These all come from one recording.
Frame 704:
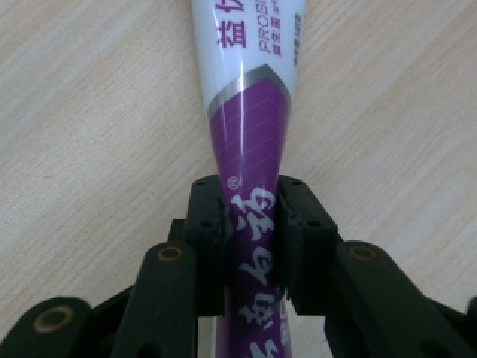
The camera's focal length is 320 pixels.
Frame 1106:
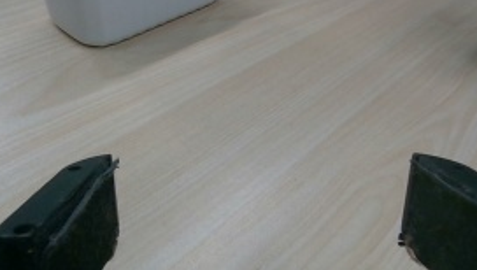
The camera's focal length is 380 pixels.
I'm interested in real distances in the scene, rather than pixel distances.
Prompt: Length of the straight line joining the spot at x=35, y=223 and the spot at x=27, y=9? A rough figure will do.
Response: Just about 30 centimeters.

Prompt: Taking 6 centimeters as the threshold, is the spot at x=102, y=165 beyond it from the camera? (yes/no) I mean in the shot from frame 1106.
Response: Yes.

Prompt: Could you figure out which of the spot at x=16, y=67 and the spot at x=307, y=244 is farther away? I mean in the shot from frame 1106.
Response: The spot at x=16, y=67 is deeper.

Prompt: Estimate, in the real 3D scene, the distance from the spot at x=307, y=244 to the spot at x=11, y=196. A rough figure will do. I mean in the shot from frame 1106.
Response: That's roughly 15 centimeters.

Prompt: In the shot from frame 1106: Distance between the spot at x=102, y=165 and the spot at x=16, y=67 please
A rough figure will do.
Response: That's roughly 20 centimeters.

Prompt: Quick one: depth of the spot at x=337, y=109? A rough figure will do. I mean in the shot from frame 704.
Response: Close to 13 centimeters.

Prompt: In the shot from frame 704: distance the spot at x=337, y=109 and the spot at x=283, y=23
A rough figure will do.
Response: 5 centimeters or so.

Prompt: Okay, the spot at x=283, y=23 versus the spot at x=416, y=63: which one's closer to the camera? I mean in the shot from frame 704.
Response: The spot at x=283, y=23.

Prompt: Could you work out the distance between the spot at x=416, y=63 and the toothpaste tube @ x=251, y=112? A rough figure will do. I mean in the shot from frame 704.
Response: Around 9 centimeters.

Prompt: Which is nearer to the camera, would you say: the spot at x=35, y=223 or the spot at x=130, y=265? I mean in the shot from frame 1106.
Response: Should be the spot at x=35, y=223.

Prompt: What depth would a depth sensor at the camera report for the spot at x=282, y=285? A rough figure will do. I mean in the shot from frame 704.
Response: The camera is 8 centimeters from the spot at x=282, y=285.

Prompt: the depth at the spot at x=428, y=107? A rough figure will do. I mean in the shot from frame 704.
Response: Depth: 13 centimeters.

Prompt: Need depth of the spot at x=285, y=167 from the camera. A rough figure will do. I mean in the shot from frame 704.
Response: 12 centimeters, roughly.

